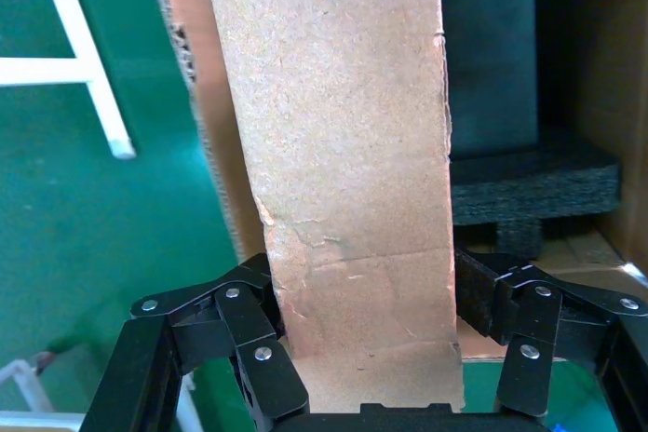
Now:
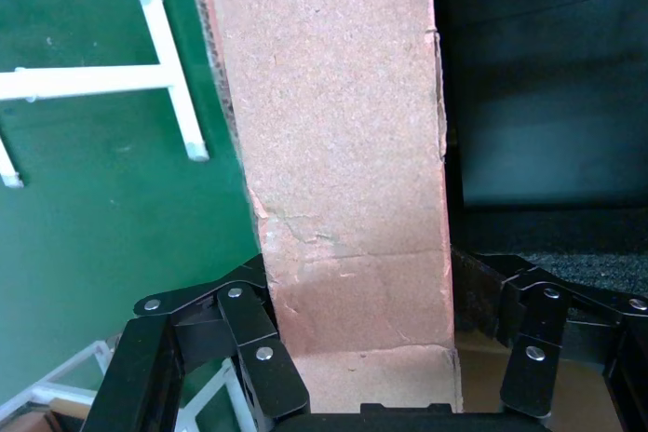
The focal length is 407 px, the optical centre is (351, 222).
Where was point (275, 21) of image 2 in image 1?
moved
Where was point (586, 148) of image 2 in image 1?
[482, 104]
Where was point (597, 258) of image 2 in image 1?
[495, 185]
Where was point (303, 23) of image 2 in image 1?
moved
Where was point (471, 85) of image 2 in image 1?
hidden
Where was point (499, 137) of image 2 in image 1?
hidden
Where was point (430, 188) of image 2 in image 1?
moved
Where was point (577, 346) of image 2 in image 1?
on the gripper
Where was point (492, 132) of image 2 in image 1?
hidden
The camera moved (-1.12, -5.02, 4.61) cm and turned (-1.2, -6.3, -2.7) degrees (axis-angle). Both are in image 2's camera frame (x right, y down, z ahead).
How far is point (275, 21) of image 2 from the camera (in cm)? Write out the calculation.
Match in image 1: it moved, so can't triangulate
Depth by eye ≈ 9.7 cm
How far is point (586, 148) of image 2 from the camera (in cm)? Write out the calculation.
Match in image 1: (482, 104)
Lens distortion: small
Corrected for the turn = (482, 104) rotated by (1.2, 6.3, 2.7) degrees = (540, 97)
Parallax in y = 97 - 148 = -51 px
Pixels from centre = 97 - 222 = -125 px
Depth = (focal length * move down - pixels from centre * move ahead) / parallax = (407 * (-5.02) - (-125) * 4.61) / (-51) = (-2043.14 - (-576.25)) / (-51) = -1466.89 / (-51) = 28.8 cm
